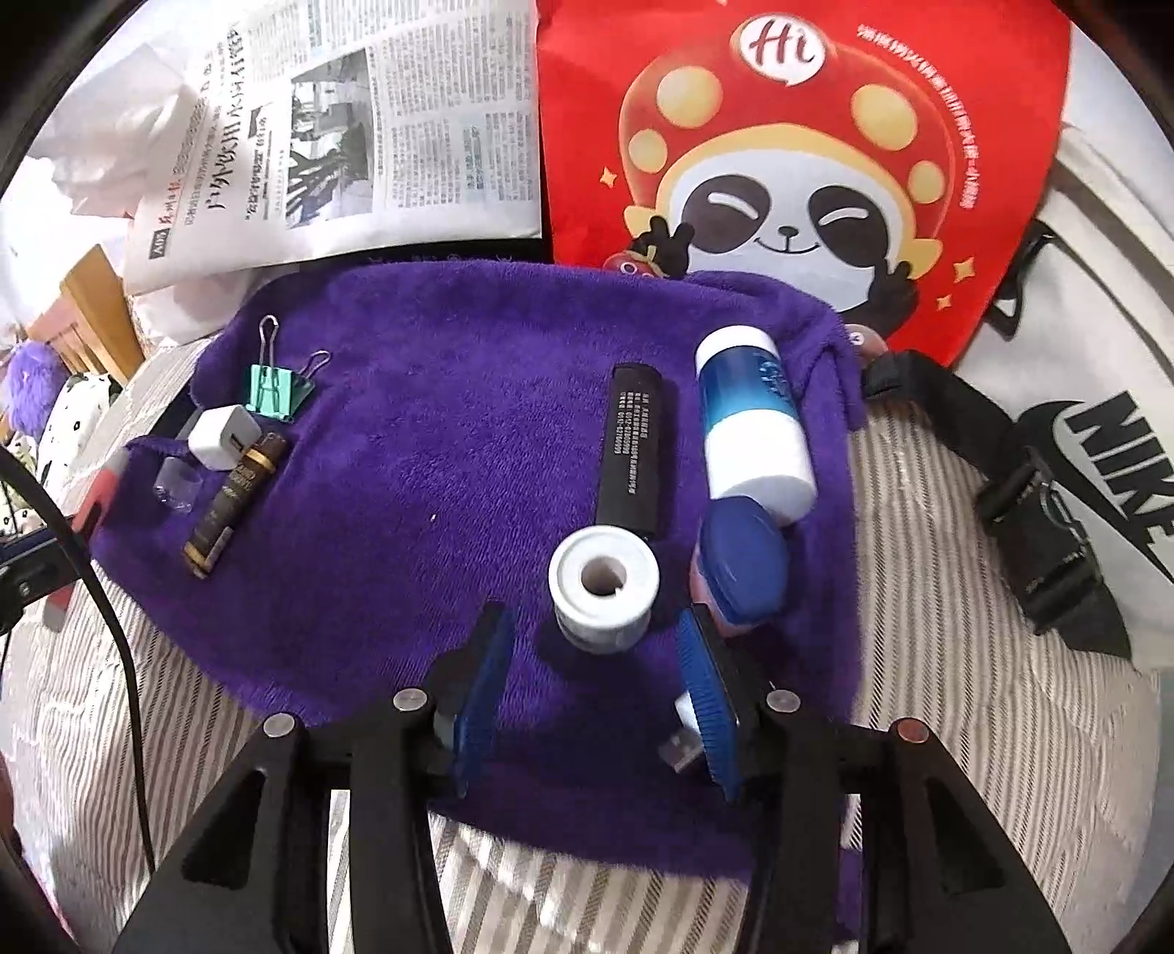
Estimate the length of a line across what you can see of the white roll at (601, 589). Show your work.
Actual span ≈ 2.8 cm
Edge pixels: (548, 574), (652, 604)
Span in the image = √((652 - 548)² + (604 - 574)²) = 108 px
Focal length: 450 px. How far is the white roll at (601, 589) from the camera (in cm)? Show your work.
Depth = focal length · actual span / span in the image = 450 · 2.8 / 108 = 11.7 cm
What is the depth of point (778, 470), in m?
0.128
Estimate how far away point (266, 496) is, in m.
0.166
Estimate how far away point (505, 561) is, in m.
0.151
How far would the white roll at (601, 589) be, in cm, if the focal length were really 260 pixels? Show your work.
Depth = focal length · actual span / span in the image = 260 · 2.8 / 108 = 6.7 cm
